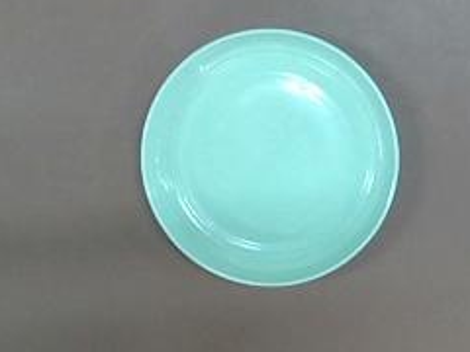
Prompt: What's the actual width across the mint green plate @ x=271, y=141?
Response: approx. 19.9 centimetres

